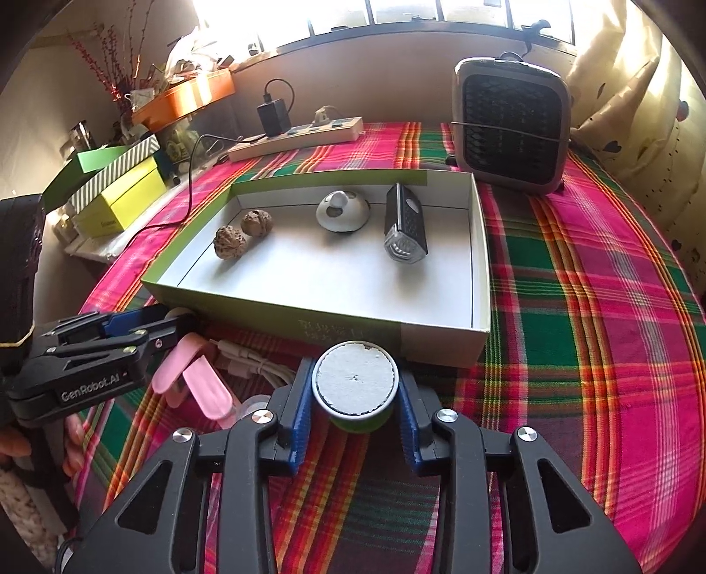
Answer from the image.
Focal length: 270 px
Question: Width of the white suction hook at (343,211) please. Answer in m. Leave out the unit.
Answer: 0.043

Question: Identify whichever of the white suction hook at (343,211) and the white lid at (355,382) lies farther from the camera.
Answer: white suction hook

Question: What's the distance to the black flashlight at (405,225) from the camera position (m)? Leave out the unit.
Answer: 0.162

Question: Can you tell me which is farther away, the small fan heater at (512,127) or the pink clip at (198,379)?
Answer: small fan heater

